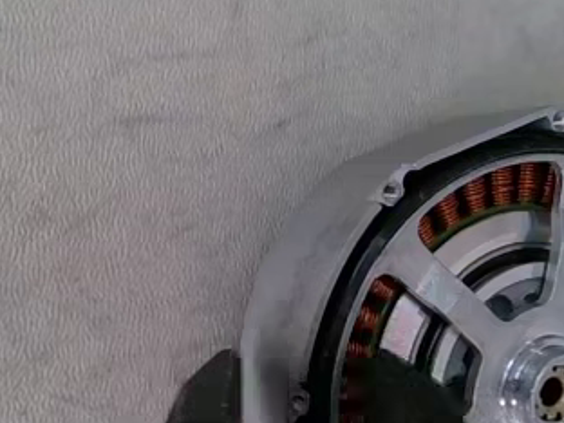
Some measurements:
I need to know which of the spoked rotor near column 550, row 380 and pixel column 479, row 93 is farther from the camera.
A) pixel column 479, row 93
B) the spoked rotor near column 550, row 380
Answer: A
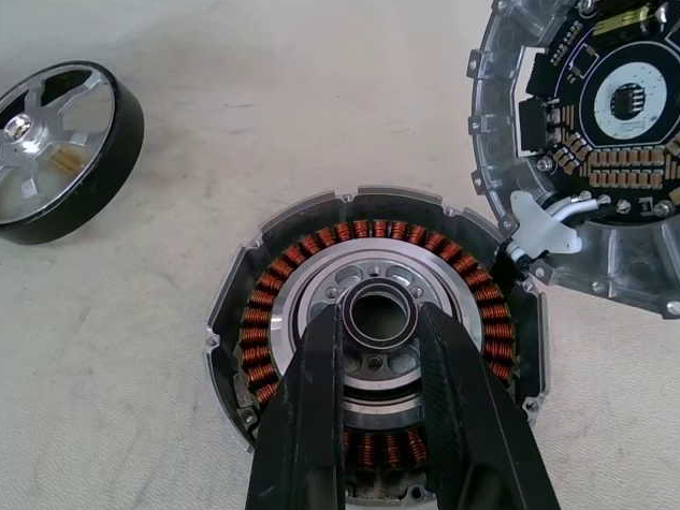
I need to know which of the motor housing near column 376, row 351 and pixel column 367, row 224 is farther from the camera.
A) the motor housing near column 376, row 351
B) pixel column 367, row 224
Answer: B
